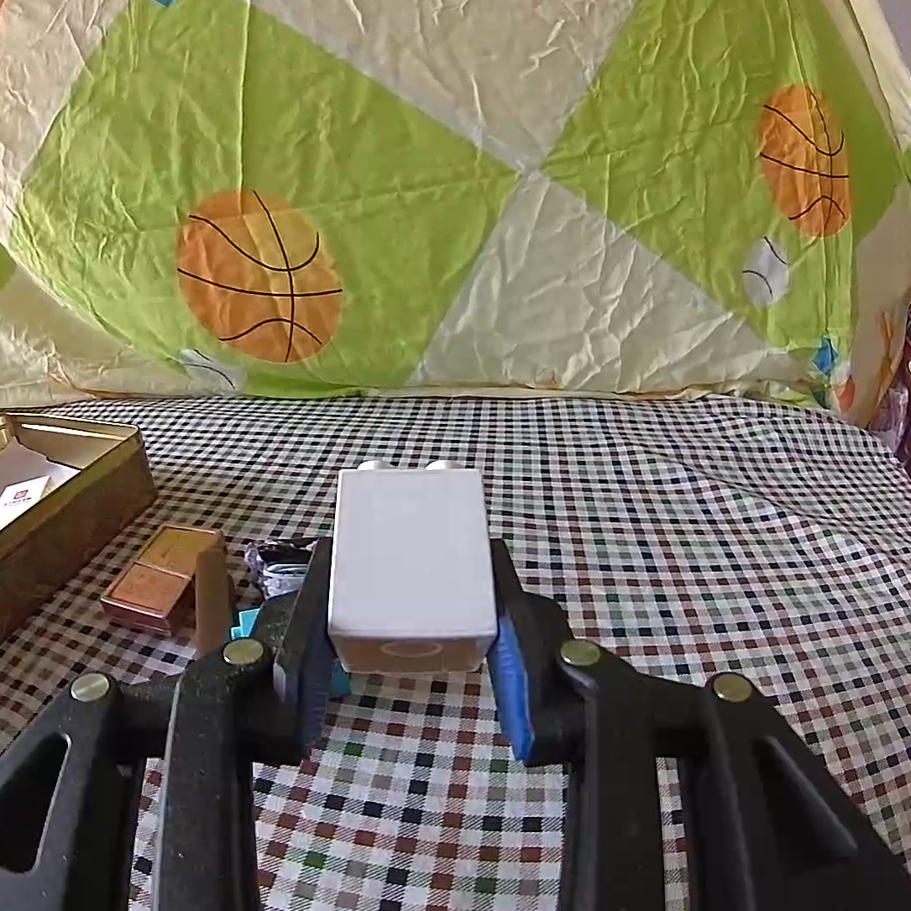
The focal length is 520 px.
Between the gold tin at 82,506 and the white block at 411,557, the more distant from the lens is the gold tin.
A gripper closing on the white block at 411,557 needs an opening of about 31 mm.
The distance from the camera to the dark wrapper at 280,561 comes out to 225 mm.
